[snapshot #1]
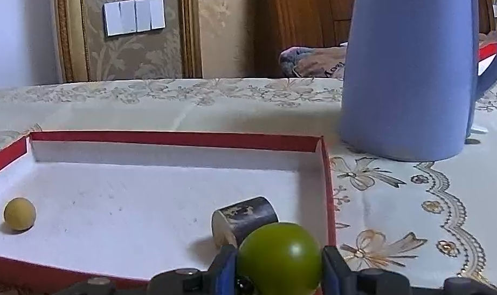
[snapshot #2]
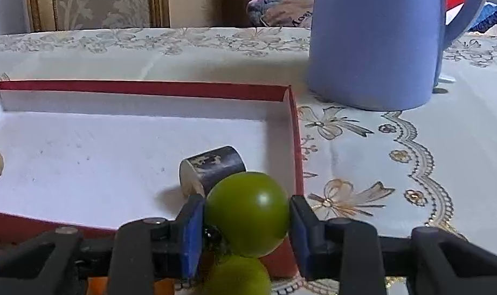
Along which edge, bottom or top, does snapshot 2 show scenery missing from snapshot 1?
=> bottom
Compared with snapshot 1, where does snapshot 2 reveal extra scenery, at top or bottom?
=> bottom
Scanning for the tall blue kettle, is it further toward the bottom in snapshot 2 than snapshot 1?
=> no
